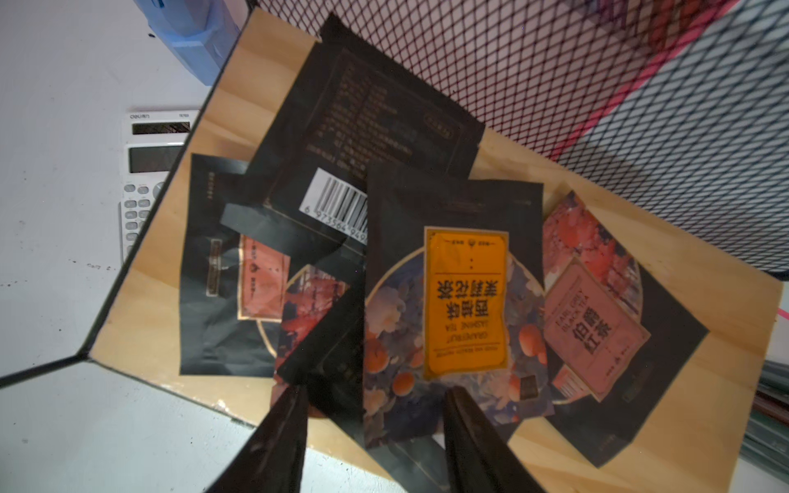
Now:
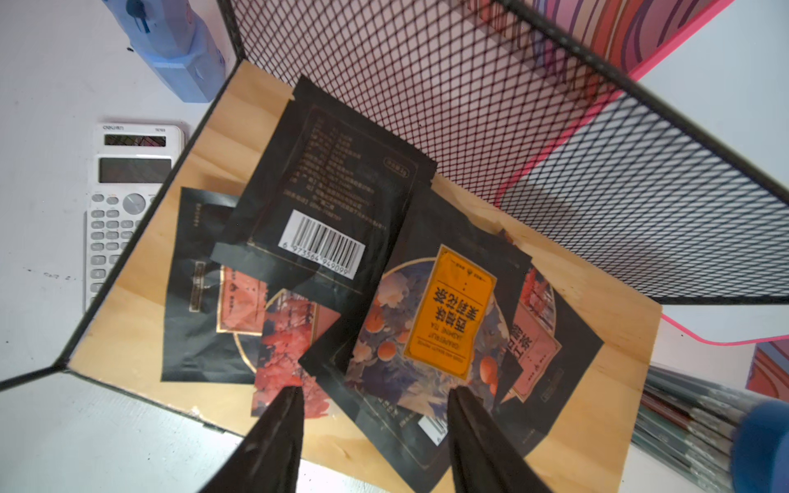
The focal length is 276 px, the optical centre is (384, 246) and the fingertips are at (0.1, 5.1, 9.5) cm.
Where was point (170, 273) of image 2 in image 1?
[184, 253]
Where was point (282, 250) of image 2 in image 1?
[304, 215]
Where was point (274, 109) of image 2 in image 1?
[292, 63]
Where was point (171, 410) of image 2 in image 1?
[196, 403]
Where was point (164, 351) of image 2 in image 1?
[181, 341]
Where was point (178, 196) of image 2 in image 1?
[189, 165]
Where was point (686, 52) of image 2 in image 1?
out of view
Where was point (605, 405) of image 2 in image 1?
[708, 407]
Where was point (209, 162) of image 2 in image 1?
[222, 127]
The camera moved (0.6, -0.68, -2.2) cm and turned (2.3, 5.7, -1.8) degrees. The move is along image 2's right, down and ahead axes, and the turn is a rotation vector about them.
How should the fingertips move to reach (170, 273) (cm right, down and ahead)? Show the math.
In image 1: (184, 253)
Lens distortion: small
Corrected for the turn = (184, 253) rotated by (-2.3, -5.7, 1.8) degrees = (138, 258)
Disparity in x = 138 - 170 = -32 px
Pixels from centre = 138 - 384 = -246 px
Depth = (focal length * move right - pixels from centre * move ahead) / disparity = (276 * 0.6 - (-246) * (-2.2)) / (-32) = (165.6 - 541.2) / (-32) = -375.6 / (-32) = 11.7 cm
Right of the camera = (x - centre x) * depth / focal length = (170 - 384) * 11.7 / 276 = -9.1 cm
Down from the camera = (y - centre y) * depth / focal length = (273 - 246) * 11.7 / 276 = 1.1 cm
From the fingertips = (right, down, depth) - fingertips = (-9.1, 1.1, 11.7) - (0.1, 5.1, 9.5) = (-9.2, -4.0, 2.2) cm
Between the fingers? no
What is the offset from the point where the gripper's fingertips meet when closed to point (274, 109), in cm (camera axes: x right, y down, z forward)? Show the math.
In image 1: (292, 63)
Lens distortion: small
Corrected for the turn = (292, 63) rotated by (-2.3, -5.7, 1.8) degrees = (269, 69)
Disparity in y = 69 - 109 = -40 px
Pixels from centre = 69 - 246 = -177 px
Depth = (focal length * move down - pixels from centre * move ahead) / disparity = (276 * (-0.68) - (-177) * (-2.2)) / (-40) = (-187.68 - 389.4) / (-40) = -577.08 / (-40) = 14.4 cm
Right of the camera: about -5.7 cm
Down from the camera: about -6.7 cm
From the fingertips = (right, down, depth) - fingertips = (-5.7, -6.7, 14.4) - (0.1, 5.1, 9.5) = (-5.8, -11.8, 4.9) cm
Between the fingers? no
